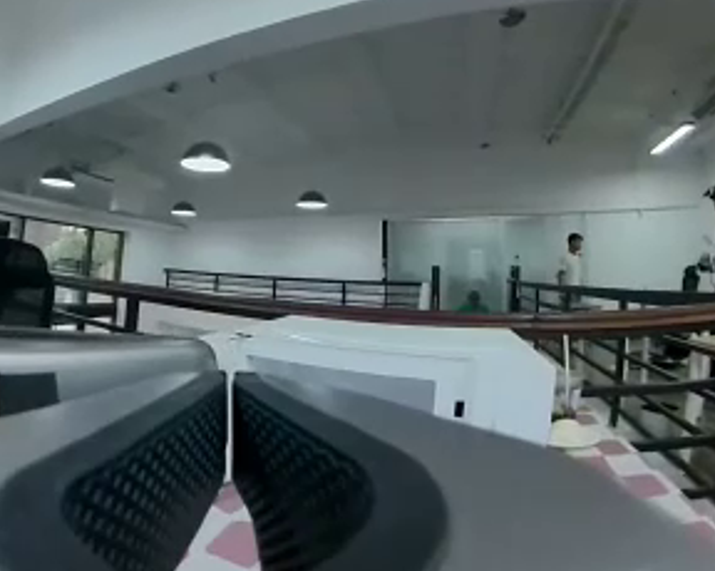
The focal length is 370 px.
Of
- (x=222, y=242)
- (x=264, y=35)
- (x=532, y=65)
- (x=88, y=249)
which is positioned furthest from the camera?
(x=222, y=242)

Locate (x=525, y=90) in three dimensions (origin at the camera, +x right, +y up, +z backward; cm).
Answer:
(219.4, 225.4, -432.0)

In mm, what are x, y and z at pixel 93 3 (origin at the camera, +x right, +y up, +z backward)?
(-1725, 1923, -1659)

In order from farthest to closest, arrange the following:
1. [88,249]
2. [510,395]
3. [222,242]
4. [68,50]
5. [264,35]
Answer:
1. [222,242]
2. [88,249]
3. [68,50]
4. [264,35]
5. [510,395]

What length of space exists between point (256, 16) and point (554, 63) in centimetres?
379.6

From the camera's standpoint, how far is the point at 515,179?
551.5 cm

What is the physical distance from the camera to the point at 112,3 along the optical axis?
1607 mm

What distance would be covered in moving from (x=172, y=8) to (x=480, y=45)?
3163 mm

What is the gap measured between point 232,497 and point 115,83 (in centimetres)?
216.1

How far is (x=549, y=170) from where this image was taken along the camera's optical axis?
5.432 metres

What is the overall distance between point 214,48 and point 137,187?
4480 millimetres

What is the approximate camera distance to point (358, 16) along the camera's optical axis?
1.304m

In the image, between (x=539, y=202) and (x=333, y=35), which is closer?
(x=333, y=35)

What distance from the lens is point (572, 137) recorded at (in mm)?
5326

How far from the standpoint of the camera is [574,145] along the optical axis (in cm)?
534.5

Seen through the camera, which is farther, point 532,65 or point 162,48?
point 532,65

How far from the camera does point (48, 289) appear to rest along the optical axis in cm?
112.9

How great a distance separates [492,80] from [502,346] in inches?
177.91

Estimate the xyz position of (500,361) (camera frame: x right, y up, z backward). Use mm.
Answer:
(176, -94, -485)

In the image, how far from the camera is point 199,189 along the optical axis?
206.81 inches

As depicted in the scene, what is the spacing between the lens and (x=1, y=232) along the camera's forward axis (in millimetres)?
1187

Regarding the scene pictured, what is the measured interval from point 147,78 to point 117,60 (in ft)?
0.836

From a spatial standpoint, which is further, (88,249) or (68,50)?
(88,249)
